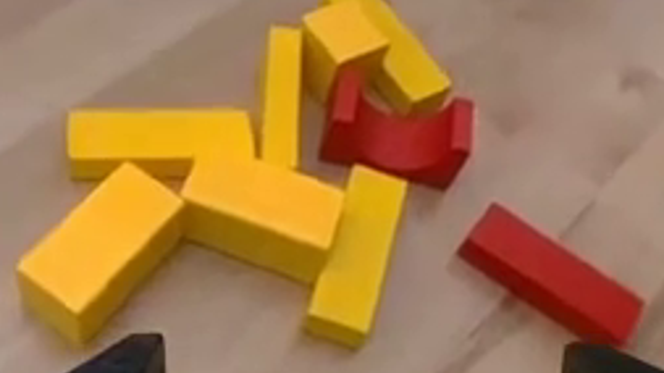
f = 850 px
Input: What's the physical length of the yellow block at 103,250? Roughly is fine. Write numbers in words.
Output: Sixty-four millimetres.
Input: Jaw opening for the yellow block at 103,250? Roughly is fine. Write numbers in words.
Output: Thirty-five millimetres.
Input: checking depth order, the yellow block at 103,250 or the red arch block at 418,148 nearer the camera?
Output: The yellow block.
